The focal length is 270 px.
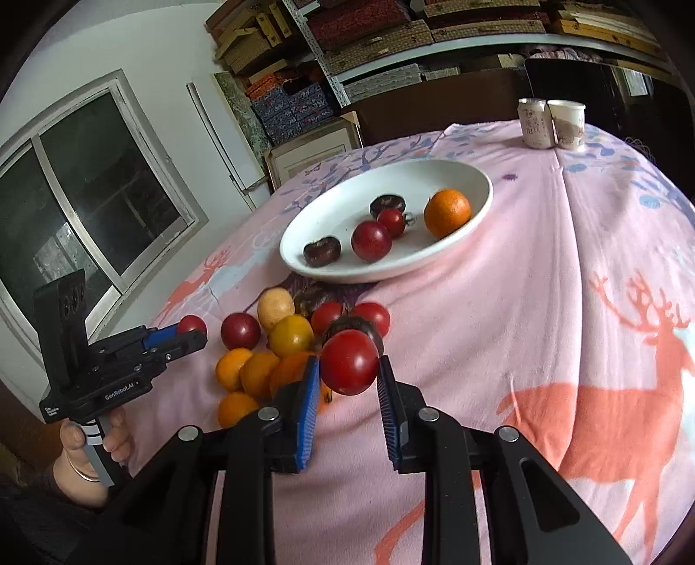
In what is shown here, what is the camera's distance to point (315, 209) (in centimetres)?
37.6

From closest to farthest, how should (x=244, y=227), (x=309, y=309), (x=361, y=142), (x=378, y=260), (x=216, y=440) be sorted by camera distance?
(x=216, y=440) < (x=309, y=309) < (x=378, y=260) < (x=244, y=227) < (x=361, y=142)

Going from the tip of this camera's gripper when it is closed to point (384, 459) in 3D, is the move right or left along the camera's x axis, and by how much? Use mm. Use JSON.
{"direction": "right", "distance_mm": 18}

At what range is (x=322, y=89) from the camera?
1.148 metres

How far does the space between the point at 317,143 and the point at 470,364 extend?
144.3 centimetres

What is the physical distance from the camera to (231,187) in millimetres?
1383

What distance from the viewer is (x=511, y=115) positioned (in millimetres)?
797

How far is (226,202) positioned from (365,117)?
2.962ft

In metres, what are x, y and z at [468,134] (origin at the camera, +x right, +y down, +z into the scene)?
(0.267, -0.363, 0.479)

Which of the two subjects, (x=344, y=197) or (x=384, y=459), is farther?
(x=344, y=197)

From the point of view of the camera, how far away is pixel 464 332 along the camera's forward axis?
17.1 cm

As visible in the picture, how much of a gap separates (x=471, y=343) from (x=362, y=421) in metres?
0.087

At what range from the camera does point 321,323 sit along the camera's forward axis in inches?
8.22

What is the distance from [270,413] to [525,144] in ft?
1.820

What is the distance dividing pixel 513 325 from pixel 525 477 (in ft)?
0.421

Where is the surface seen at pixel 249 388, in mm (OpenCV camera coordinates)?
(-73, 66, 176)

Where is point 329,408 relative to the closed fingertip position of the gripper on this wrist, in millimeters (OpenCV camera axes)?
(-15, 39, 41)

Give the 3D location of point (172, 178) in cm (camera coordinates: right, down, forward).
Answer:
(-97.3, -65.0, 113.2)

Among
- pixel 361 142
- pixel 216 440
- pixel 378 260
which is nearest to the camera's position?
pixel 216 440

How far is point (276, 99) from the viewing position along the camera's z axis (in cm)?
127.8

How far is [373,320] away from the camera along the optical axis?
0.187 m

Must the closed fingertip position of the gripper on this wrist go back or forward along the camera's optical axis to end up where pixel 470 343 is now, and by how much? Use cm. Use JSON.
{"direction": "forward", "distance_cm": 3.4}

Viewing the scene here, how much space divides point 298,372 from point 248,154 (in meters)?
1.694

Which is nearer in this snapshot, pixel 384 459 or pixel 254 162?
pixel 384 459

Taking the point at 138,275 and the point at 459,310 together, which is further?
the point at 138,275

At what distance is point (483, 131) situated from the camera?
0.463m

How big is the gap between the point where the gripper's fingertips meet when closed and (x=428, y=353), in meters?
0.068
